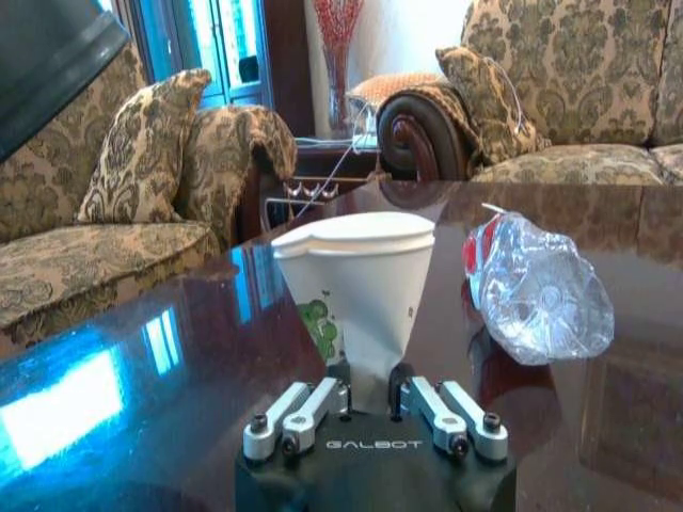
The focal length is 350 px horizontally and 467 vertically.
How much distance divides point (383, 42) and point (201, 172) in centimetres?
151.1

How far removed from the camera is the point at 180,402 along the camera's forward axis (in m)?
0.226

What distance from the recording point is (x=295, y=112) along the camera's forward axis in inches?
93.32

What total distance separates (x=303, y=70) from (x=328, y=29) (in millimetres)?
379

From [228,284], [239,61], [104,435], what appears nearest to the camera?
[104,435]

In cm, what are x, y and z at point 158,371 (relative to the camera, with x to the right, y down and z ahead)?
(-13.9, 6.3, 25.8)

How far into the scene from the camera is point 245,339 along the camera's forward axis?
28.5cm

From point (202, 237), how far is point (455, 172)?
2.567 ft

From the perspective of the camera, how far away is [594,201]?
0.538 metres

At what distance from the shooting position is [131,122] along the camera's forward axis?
1013 millimetres

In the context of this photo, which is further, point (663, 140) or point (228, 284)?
point (663, 140)

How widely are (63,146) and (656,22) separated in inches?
79.79

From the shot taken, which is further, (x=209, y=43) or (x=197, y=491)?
(x=209, y=43)

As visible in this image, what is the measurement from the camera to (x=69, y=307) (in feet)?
2.086

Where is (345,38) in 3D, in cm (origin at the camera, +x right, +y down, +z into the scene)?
(0.8, -100.5, 209.7)

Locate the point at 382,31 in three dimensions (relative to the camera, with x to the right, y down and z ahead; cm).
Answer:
(23.3, -103.0, 207.7)

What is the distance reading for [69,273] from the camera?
683 mm

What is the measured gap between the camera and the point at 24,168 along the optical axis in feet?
3.317

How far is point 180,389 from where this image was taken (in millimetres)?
237

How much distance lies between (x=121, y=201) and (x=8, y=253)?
25.7cm

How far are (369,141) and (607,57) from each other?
0.913 metres

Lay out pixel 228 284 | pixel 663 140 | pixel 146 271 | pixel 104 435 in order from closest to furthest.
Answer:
pixel 104 435, pixel 228 284, pixel 146 271, pixel 663 140

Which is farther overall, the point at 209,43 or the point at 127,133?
the point at 209,43
